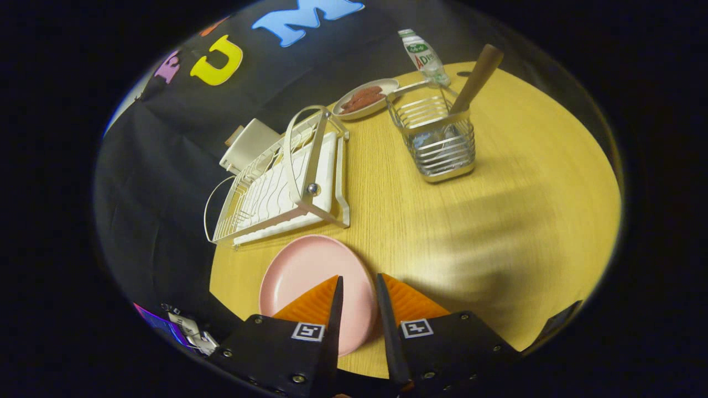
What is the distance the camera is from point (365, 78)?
49.1 centimetres

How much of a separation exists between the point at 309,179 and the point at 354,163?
0.133 metres

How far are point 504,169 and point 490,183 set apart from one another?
3.1 centimetres

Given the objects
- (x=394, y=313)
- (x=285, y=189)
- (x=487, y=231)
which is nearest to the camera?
(x=394, y=313)

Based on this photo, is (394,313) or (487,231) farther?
(487,231)

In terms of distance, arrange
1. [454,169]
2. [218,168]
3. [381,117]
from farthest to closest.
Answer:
[218,168], [381,117], [454,169]

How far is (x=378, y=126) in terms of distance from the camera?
1.099ft

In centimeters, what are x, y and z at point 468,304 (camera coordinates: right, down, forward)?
(10.2, 10.6, 12.2)

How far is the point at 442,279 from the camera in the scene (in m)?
0.151

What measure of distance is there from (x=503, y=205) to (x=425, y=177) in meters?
0.100

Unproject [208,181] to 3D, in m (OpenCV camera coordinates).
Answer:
(-0.870, -0.167, 0.764)

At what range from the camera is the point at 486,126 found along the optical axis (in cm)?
19.3

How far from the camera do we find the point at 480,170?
0.582ft

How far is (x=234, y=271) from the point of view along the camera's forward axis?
1.243 ft

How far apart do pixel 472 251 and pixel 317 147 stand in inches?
9.35

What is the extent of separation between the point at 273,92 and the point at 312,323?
82.1 cm

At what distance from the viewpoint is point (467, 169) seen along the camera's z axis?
179mm

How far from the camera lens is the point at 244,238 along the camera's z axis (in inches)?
15.10

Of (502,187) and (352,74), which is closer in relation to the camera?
(502,187)

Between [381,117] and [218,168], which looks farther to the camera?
[218,168]

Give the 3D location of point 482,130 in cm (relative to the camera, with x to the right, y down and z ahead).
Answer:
(17.8, -12.7, 19.6)

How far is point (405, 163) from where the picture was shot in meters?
0.249

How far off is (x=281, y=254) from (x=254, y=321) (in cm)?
21.0
